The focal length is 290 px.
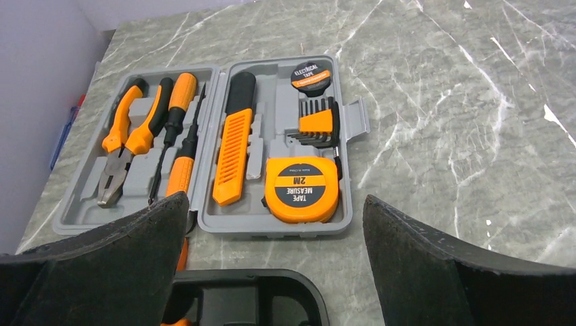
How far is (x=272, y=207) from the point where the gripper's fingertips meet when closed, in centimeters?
7.8

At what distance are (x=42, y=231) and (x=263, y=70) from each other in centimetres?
26.9

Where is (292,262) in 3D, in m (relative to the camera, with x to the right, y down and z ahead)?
(0.004, 0.076, 0.227)

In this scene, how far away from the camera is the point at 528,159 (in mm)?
251

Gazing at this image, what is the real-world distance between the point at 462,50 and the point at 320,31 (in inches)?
6.76

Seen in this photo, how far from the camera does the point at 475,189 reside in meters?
0.242

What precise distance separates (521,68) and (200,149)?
13.50 inches

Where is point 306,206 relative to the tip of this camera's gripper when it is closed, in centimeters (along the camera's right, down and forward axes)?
(2.0, 1.4, 7.2)

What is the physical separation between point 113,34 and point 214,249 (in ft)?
1.413

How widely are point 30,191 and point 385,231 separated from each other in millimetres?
382

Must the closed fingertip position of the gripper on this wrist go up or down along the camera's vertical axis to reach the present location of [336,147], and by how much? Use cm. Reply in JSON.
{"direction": "up", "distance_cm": 3.2}

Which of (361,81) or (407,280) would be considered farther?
(361,81)

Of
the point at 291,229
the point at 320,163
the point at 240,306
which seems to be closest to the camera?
the point at 240,306

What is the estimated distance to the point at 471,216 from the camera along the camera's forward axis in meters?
0.230

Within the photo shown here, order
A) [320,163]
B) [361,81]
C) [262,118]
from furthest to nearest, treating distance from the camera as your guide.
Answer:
[361,81]
[262,118]
[320,163]

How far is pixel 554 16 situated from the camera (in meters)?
0.348

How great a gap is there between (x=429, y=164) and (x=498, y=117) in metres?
0.090

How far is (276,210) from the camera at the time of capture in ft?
0.732

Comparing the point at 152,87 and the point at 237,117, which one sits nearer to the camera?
the point at 237,117

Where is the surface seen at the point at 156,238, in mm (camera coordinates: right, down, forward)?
(-50, 28, 112)

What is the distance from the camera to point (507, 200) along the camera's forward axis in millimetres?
234

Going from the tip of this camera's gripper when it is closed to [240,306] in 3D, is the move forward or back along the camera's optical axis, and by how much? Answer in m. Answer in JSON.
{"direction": "forward", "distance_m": 0.039}

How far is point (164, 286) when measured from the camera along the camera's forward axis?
11.9cm

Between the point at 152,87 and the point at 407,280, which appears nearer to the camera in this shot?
the point at 407,280

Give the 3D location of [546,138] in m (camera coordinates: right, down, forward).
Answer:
(0.233, -0.024, 0.260)

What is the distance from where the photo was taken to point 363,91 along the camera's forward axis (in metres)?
0.317

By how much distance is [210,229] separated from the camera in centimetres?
22.4
